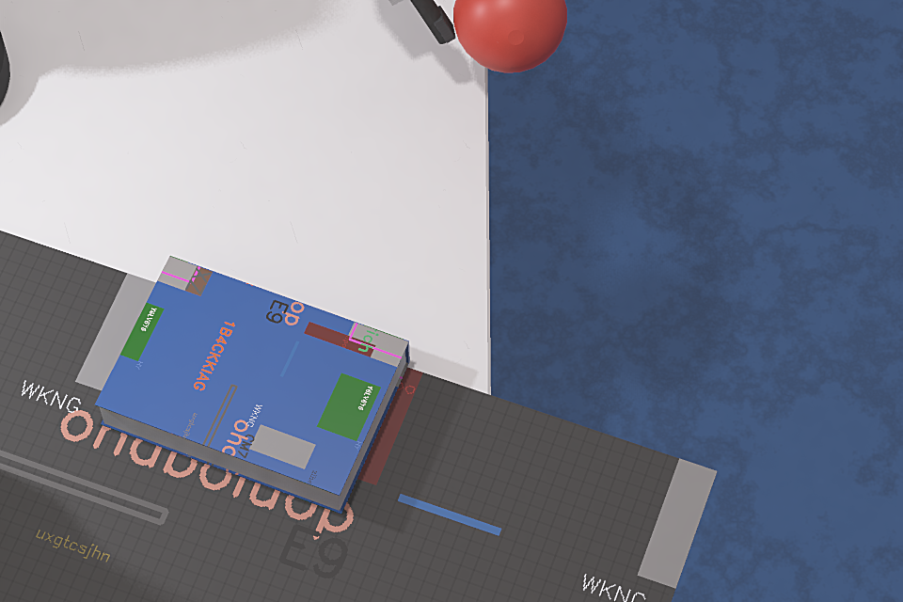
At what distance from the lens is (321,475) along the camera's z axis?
167.6cm

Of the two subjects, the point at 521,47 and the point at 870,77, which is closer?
the point at 521,47

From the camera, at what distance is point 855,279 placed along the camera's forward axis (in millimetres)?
2660

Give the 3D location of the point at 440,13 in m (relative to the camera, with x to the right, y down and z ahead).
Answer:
(-0.007, -0.196, 1.767)

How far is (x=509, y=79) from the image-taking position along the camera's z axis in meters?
2.770

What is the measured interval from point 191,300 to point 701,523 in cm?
93.4

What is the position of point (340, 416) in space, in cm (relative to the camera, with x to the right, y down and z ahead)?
(-7.2, 7.5, 169.5)

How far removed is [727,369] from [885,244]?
22.2cm

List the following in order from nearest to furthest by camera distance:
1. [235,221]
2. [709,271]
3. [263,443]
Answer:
[263,443], [235,221], [709,271]

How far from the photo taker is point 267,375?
1.709m

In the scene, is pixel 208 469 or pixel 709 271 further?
pixel 709 271

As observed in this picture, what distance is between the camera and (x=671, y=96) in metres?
2.760

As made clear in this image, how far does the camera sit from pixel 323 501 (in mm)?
1697

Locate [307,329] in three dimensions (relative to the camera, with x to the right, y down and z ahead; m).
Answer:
(-0.096, 0.019, 1.724)

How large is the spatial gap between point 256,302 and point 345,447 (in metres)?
0.122

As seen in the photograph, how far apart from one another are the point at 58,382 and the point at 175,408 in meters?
0.096

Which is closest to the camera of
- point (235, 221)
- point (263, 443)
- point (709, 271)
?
point (263, 443)

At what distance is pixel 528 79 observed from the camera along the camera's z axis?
2770 mm

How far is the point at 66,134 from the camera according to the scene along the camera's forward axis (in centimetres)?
183.2

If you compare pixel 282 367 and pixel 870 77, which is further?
pixel 870 77

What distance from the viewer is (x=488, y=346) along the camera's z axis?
5.764 feet

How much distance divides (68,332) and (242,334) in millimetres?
127
